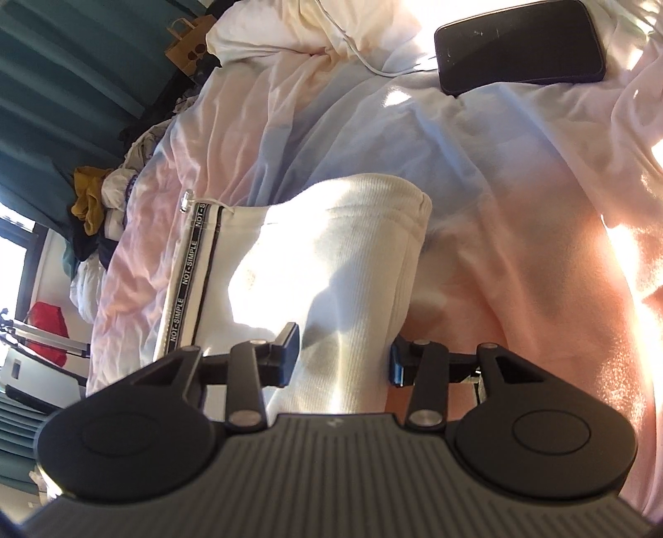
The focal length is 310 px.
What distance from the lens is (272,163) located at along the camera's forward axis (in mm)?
271

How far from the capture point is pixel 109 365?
369mm

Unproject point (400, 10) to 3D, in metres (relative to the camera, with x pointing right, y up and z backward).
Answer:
(0.061, 0.242, -0.226)

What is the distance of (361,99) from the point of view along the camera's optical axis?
0.865 feet

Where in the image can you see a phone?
[519, 45]

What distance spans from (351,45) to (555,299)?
32.3cm

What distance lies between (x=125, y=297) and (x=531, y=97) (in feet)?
1.777

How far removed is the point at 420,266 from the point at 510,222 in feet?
0.192

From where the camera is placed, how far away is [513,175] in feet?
0.517

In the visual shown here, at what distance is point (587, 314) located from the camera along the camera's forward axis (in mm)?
109

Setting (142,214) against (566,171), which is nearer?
(566,171)

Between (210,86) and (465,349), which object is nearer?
(465,349)

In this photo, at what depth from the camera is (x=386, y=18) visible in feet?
0.788

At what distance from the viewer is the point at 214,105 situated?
0.382 metres

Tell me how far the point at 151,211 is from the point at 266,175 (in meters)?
0.255

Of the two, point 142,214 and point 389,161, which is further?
point 142,214

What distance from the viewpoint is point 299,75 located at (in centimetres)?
31.4

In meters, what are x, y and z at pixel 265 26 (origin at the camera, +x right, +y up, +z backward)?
(-0.114, 0.366, -0.378)
